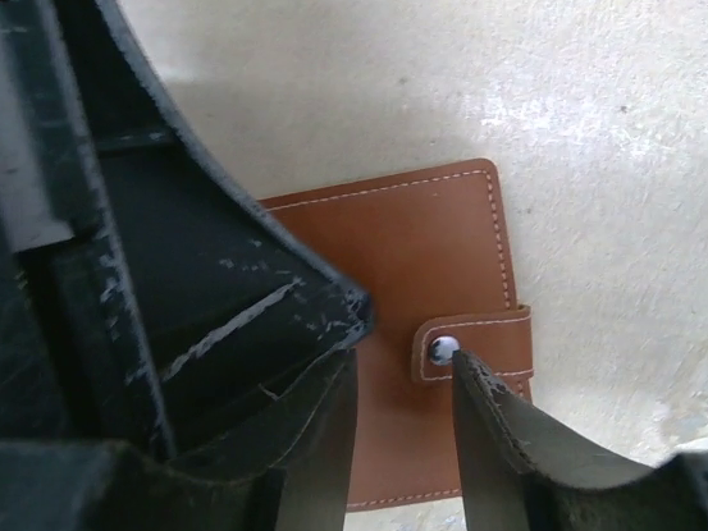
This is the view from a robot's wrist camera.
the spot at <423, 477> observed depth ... 180 mm
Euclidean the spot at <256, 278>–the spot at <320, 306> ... 22 mm
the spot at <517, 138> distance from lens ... 168 mm
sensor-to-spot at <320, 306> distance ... 144 mm
